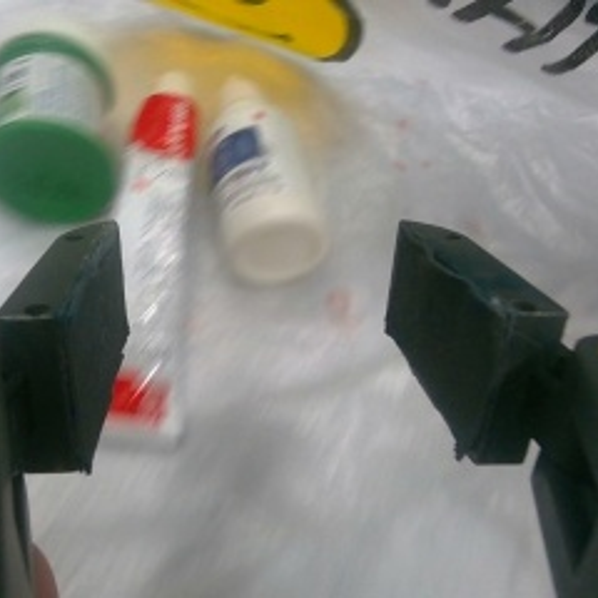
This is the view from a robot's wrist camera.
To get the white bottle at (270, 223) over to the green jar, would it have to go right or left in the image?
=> left
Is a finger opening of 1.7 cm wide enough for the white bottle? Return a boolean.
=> false
